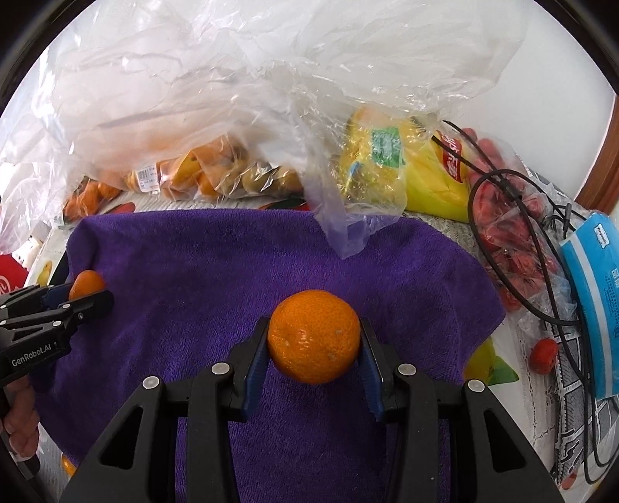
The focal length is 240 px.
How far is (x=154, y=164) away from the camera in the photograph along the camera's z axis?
0.630 ft

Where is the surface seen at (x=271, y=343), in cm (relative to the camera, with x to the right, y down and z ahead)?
(-1.8, 3.3, 9.4)

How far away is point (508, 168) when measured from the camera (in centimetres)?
16.0

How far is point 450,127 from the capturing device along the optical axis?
204 millimetres

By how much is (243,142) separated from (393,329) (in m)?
0.19

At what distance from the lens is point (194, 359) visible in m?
0.12

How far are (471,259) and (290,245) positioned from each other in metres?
0.12

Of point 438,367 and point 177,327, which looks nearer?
point 438,367

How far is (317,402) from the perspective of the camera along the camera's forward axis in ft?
0.36

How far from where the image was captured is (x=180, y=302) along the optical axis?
0.15 m

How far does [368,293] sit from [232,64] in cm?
16.7

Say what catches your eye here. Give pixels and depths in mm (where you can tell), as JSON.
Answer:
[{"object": "black cable", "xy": [539, 249]}, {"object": "bag", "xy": [511, 232], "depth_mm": 131}, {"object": "blue packet", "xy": [596, 290]}]

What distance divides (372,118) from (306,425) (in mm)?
197

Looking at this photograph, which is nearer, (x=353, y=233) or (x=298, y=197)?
(x=353, y=233)

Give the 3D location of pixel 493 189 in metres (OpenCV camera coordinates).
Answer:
(0.147, -0.060, 0.147)

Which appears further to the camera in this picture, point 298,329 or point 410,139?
point 410,139

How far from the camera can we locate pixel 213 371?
2.77 inches

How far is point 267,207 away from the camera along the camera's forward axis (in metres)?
0.20
